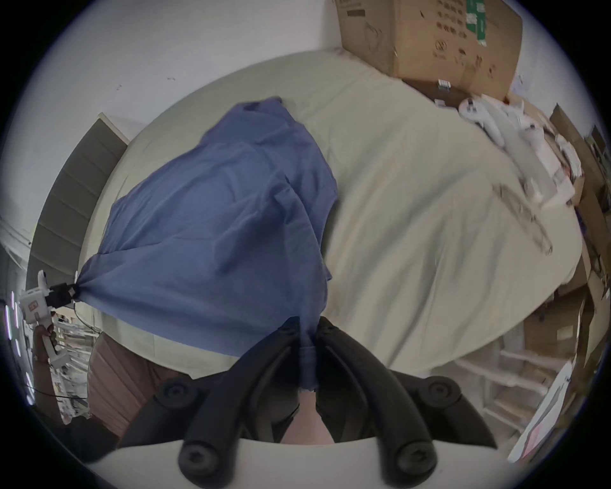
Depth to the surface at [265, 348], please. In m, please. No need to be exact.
The camera is 0.07 m from the surface at [265, 348].
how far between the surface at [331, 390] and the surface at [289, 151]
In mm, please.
Estimated: 269 mm.
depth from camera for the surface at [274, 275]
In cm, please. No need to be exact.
Its depth is about 19 cm.
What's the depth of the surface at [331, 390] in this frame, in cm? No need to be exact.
I'd estimate 7 cm.
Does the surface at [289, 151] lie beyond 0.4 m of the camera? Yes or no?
no
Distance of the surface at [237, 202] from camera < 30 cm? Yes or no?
yes
